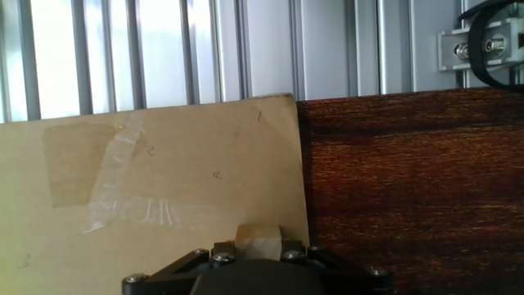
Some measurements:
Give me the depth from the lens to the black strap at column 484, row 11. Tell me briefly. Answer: 9.9 inches or so.
